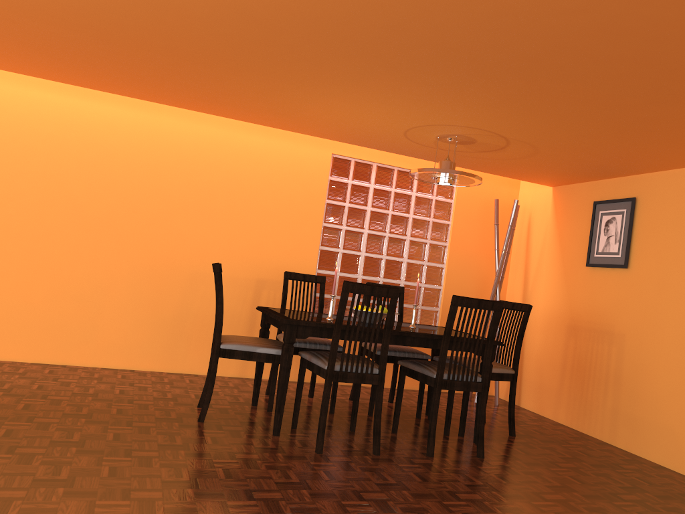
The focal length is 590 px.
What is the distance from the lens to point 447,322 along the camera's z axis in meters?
2.95

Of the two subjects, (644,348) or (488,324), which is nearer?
(644,348)

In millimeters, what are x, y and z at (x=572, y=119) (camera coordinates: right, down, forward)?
(1109, -661, 2855)

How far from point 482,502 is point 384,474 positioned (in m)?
0.42

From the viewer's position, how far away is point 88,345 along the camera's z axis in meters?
3.91

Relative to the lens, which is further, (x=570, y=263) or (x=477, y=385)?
(x=570, y=263)

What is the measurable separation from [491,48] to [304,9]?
69cm

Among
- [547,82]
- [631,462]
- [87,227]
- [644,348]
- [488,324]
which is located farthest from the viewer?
[488,324]

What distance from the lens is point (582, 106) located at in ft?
8.71

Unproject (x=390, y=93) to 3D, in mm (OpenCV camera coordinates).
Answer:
(228, -781, 2832)

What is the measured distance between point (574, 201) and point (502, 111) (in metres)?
1.74

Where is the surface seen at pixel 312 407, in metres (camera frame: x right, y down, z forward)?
(-0.18, 0.92, 3.61)

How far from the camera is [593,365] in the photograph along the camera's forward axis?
12.9 ft

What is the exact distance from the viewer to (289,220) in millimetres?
4341

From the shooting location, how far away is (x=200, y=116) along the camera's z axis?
4124mm

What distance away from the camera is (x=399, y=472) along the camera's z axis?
2.61m

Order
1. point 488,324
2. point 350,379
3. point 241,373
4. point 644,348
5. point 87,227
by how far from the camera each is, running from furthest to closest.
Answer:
point 488,324, point 241,373, point 87,227, point 644,348, point 350,379

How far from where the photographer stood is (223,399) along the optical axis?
3504mm

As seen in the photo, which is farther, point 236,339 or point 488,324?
point 488,324

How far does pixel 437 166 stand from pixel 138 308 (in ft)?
8.18

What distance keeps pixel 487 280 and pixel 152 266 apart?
2640 millimetres

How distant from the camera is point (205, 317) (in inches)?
164

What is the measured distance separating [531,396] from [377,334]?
7.17 feet
